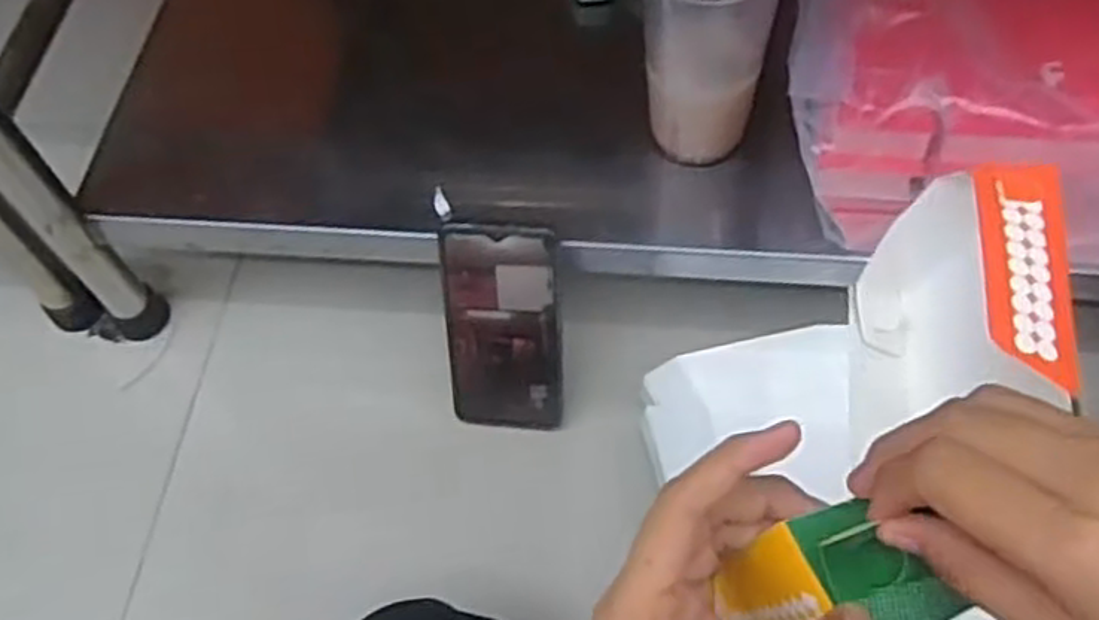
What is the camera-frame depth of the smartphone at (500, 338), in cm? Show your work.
Opposite edges: (497, 225), (507, 426)
True size across the view ~ 13.4 cm
Size in pixels = sqrt((507 - 497)**2 + (426 - 225)**2) = 201 px
Focal length ~ 980 px
Depth = focal length * true size / size in pixels = 980 * 13.4 / 201 = 65.3 cm
